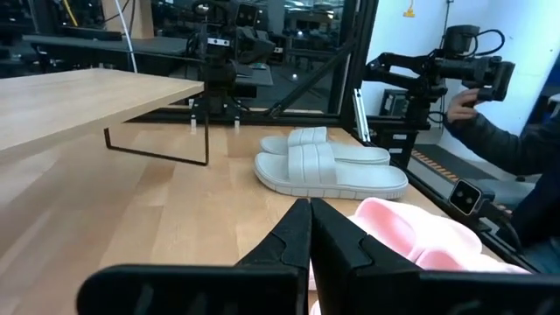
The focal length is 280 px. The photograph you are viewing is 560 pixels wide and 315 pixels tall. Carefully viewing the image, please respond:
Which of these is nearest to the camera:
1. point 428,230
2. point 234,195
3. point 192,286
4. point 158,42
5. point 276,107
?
point 192,286

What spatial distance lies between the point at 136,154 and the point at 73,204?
16.9 centimetres

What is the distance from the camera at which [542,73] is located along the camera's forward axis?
2.323m

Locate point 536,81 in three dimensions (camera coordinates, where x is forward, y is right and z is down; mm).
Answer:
(2357, 2138, -664)

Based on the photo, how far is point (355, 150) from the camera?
0.567 meters

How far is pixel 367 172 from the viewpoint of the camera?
0.489m

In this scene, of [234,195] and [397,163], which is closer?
[234,195]

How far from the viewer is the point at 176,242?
32.5 centimetres

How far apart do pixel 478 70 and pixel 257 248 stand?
723mm

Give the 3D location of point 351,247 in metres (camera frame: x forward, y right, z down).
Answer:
(0.066, 0.016, 0.020)

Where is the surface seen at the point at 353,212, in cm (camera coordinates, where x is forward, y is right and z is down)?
(42.0, 10.5, 7.6)

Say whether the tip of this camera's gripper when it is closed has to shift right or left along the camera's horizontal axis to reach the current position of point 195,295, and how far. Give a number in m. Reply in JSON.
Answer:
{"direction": "left", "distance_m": 0.021}

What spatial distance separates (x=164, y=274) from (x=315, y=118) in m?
0.793

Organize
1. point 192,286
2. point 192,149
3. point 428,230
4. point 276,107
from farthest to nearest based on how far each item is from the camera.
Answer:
point 276,107, point 192,149, point 428,230, point 192,286

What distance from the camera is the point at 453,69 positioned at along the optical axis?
0.665 meters

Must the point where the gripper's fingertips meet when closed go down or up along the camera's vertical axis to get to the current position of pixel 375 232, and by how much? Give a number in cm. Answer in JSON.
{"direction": "down", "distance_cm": 6.6}

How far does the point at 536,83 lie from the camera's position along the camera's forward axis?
7.736 ft

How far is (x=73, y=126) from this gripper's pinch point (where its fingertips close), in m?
0.218

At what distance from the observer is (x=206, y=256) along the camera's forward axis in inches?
12.20

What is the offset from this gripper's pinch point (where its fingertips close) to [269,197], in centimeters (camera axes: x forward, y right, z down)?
(32.6, -3.1, 3.7)

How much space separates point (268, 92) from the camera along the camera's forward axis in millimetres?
1027

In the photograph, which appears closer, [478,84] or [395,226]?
[395,226]

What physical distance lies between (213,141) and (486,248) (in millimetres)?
516

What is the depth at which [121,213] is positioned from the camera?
363 mm

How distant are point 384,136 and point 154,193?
0.665m

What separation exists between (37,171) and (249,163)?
1.087 feet

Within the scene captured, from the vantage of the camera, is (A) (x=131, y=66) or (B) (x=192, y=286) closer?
(B) (x=192, y=286)
